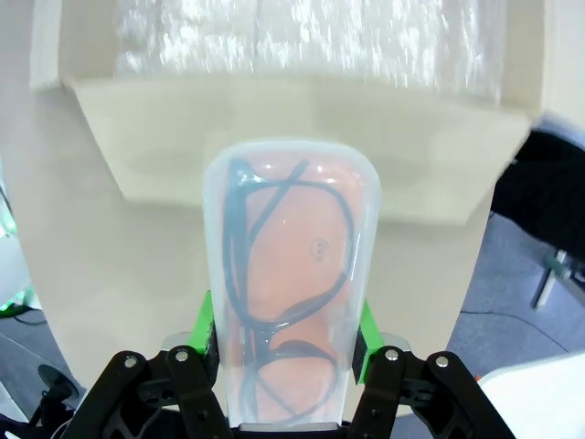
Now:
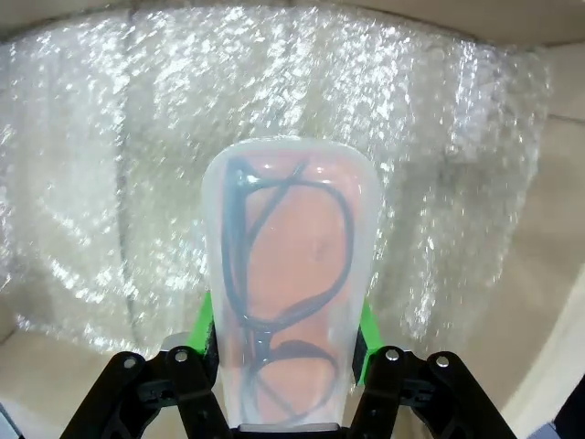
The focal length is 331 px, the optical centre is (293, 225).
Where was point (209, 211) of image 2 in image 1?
moved
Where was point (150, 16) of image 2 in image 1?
out of view
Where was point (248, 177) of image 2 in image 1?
moved
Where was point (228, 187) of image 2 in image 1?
moved
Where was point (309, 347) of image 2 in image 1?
moved
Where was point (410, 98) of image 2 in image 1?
out of view
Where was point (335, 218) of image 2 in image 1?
moved
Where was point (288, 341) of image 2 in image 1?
moved
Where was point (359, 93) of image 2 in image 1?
out of view
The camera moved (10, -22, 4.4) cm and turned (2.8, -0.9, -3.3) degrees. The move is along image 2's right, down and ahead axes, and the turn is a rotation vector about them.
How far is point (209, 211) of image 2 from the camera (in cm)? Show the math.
In image 1: it moved, so can't triangulate
Depth by eye ≈ 10.9 cm
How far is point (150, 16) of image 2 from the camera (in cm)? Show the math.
In image 1: out of view, so can't triangulate
Depth by eye ≈ 14.8 cm
